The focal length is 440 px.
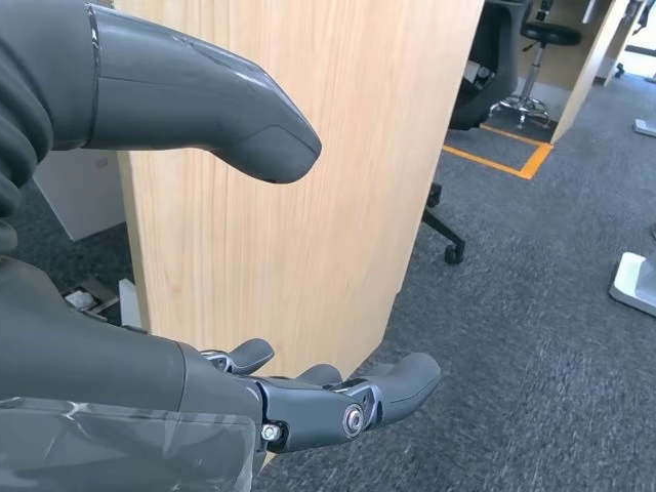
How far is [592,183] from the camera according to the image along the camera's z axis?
216.1 centimetres

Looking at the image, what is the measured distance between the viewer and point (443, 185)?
1.860 meters

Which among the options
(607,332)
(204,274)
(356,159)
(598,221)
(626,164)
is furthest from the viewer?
(626,164)

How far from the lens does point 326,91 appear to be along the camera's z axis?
431mm

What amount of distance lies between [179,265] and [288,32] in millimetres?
209

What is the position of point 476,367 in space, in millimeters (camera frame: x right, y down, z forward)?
(344, 283, 1026)

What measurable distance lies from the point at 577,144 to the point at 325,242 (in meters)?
2.687

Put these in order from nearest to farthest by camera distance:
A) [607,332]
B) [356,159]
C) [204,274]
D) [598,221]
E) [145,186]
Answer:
1. [145,186]
2. [204,274]
3. [356,159]
4. [607,332]
5. [598,221]

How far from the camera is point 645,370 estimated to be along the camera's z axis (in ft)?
3.641

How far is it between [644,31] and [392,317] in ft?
15.639

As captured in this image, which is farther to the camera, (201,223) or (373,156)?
(373,156)

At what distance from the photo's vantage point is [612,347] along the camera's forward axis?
3.820ft

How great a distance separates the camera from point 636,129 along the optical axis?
322.7 cm

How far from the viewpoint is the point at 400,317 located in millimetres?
1128

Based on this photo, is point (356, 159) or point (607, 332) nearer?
point (356, 159)

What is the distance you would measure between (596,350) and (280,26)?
1.175 meters

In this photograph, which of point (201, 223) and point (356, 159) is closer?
point (201, 223)

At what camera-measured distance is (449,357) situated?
1.041 meters

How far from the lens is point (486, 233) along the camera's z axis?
1.580 meters

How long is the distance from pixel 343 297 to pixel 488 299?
698 millimetres

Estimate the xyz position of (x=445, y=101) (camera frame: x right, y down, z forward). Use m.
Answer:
(0.186, -0.228, 0.705)

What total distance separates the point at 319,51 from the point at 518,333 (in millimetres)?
989

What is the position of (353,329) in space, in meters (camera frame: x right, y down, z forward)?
(0.046, 0.154, 0.815)
